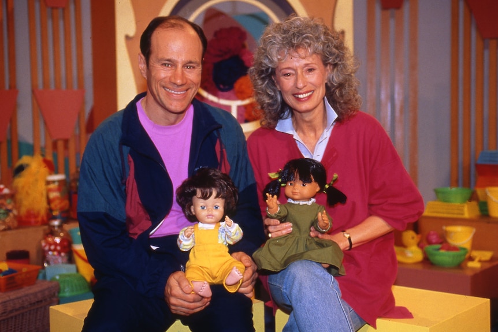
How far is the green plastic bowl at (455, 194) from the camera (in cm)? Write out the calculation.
Edge pixels: (434, 192), (472, 192)
Actual span ≈ 26.7 cm
Apparent span = 472 − 434 = 38 px
Focal length ≈ 560 px
Distance = focal length × actual span ÷ apparent span = 560 × 26.7 ÷ 38 = 393.5 cm
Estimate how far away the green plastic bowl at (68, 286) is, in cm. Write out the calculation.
Edge pixels: (51, 279), (86, 279)
Actual span ≈ 19.6 cm
Apparent span = 86 − 51 = 35 px
Distance = focal length × actual span ÷ apparent span = 560 × 19.6 ÷ 35 = 313.6 cm
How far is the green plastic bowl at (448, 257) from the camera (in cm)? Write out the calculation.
Edge pixels: (423, 250), (467, 255)
Actual span ≈ 26.4 cm
Apparent span = √((467 − 423)² + (255 − 250)²) = 44 px
Distance = focal length × actual span ÷ apparent span = 560 × 26.4 ÷ 44 = 336.0 cm
